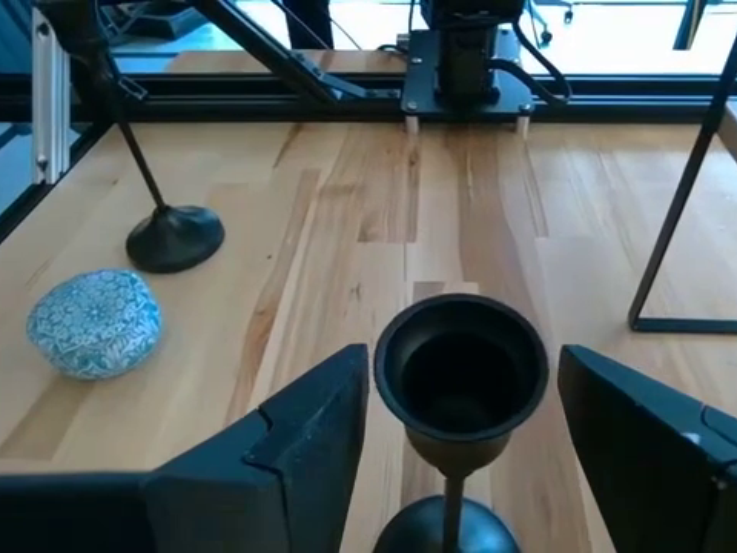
**Question:** Work out how far the spot at (398, 307) is from the camera's viewpoint.
(1) 32.5 centimeters
(2) 235.7 centimeters
(3) 62.9 centimeters
(4) 121.7 centimeters
**Answer:** 1

**Question:** Is the spot at (102, 217) more in the foreground than the spot at (453, 438)?
(1) No
(2) Yes
**Answer:** 1

**Question:** Guess how far the spot at (479, 261) is from the lens.
(1) 34.8 centimeters
(2) 50.1 centimeters
**Answer:** 1

**Question:** How far into the scene is the spot at (188, 171), counting from the camera?
(1) 46.2 centimeters
(2) 28.0 centimeters
(3) 17.0 centimeters
(4) 76.3 centimeters
**Answer:** 1

**Question:** Taking depth into account, what's the distance between the spot at (479, 261) and the spot at (42, 429)?
(1) 7.3 centimeters
(2) 54.3 centimeters
(3) 27.8 centimeters
(4) 14.2 centimeters
**Answer:** 3

**Question:** which of the spot at (730, 235) and the spot at (42, 429) does the camera see from farther away
(1) the spot at (42, 429)
(2) the spot at (730, 235)
**Answer:** 2

**Question:** Could you work out the distance between the spot at (398, 307) and the spot at (188, 171)?
(1) 72.3 centimeters
(2) 25.3 centimeters
(3) 14.9 centimeters
(4) 42.7 centimeters
**Answer:** 2

**Question:** Checking: how far is the spot at (453, 438) from the spot at (730, 235)?
(1) 36.6 centimeters
(2) 55.5 centimeters
**Answer:** 1

